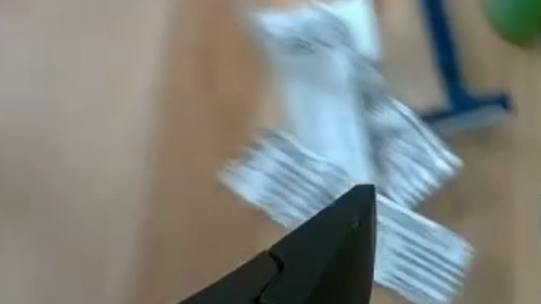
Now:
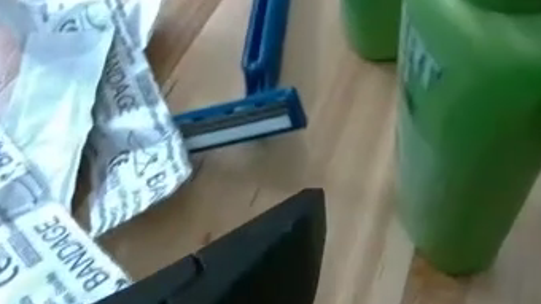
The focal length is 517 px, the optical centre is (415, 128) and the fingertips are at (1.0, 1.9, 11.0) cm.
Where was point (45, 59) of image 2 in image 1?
[303, 79]
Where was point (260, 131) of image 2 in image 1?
[484, 120]
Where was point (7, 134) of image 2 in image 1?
[300, 143]
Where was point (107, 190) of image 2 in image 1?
[392, 173]
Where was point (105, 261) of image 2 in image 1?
[422, 219]
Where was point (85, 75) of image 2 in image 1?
[336, 88]
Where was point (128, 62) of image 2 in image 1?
[363, 74]
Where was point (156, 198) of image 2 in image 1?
[437, 175]
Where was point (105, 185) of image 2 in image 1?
[388, 169]
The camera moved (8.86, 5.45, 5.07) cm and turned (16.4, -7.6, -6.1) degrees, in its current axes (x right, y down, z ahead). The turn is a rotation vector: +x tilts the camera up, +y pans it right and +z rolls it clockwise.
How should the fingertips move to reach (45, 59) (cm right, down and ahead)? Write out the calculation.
Match in image 1: (303, 79)
Lens distortion: small
Without the rotation = (303, 79) rotated by (-16.4, 7.6, 6.1) degrees = (371, 220)
Shift in x = 371 - 45 = 326 px
Pixels from centre = 371 - 415 = -44 px
Depth = (focal length × move right - pixels from centre × move ahead) / shift = (517 × 8.86 - (-44) × 5.07) / 326 = (4580.62 - (-223.08)) / 326 = 4803.7 / 326 = 14.7 cm
Right of the camera ≈ -10.7 cm
Down from the camera ≈ -2.0 cm
Offset = (right, down, depth) - fingertips = (-10.7, -2.0, 14.7) - (1.0, 1.9, 11.0) = (-11.7, -3.9, 3.7) cm
Would closing now pinch that exact spot? no
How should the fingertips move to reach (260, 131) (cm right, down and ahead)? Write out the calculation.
Match in image 1: (484, 120)
Lens distortion: small
Without the rotation = (484, 120) rotated by (-16.4, 7.6, 6.1) degrees = (552, 285)
Shift in x = 552 - 260 = 292 px
Pixels from centre = 552 - 415 = 137 px
Depth = (focal length × move right - pixels from centre × move ahead) / shift = (517 × 8.86 - 137 × 5.07) / 292 = (4580.62 - 694.59) / 292 = 3886.03 / 292 = 13.3 cm
Right of the camera = (x - centre x) × depth / focal length = (260 - 415) × 13.3 / 517 = -4.0 cm
Down from the camera = (y - centre y) × depth / focal length = (131 - 128) × 13.3 / 517 = 0.1 cm
Offset = (right, down, depth) - fingertips = (-4.0, 0.1, 13.3) - (1.0, 1.9, 11.0) = (-5.0, -1.8, 2.3) cm
Would closing now pinch that exact spot? no
